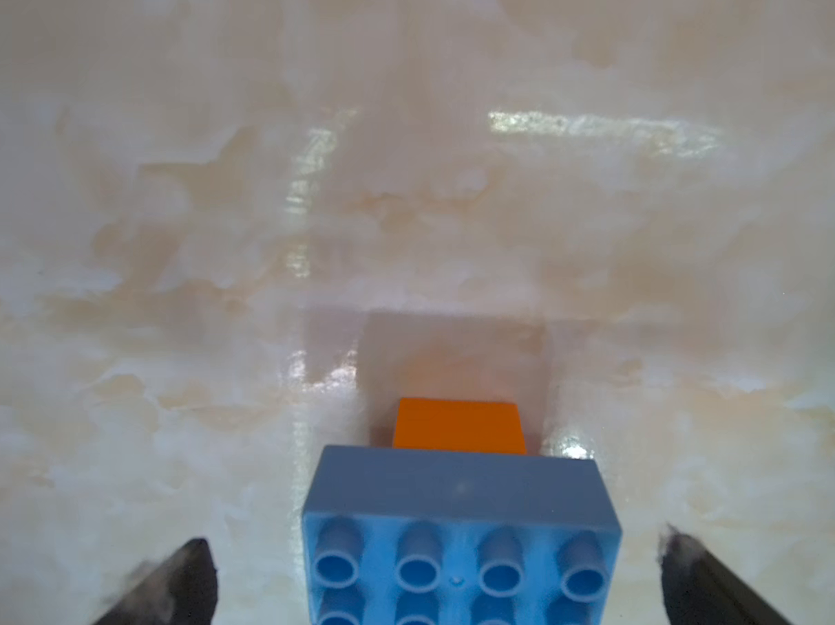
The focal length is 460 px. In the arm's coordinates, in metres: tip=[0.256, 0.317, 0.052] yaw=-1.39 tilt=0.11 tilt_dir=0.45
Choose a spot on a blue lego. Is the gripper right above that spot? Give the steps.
Blue lego: pixel (456, 590)
Going straight down, the gripper lands at: (429, 575)
Gap right in the image ≈ 0.005 m
Gap up in the image ≈ 0.001 m
Image right, in the arm's axes = (cos(yaw), sin(yaw)) = (cos(-1.39), sin(-1.39)) = (0.180, -0.984)
Image up, in the arm's axes = (-sin(yaw), cos(yaw)) = (0.984, 0.180)
Move = gap right · image right + gap up · image up = 0.005 · (0.180, -0.984) + 0.001 · (0.984, 0.180) = (0.002, -0.005) m
Goal = tip + move = (0.256, 0.317) + (0.002, -0.005) = (0.258, 0.312) m
Distance to move = √(0.002² + (-0.005)²) = 0.005 m
Lined up (within 0.02 m)? 0.005 < 0.02, so yes
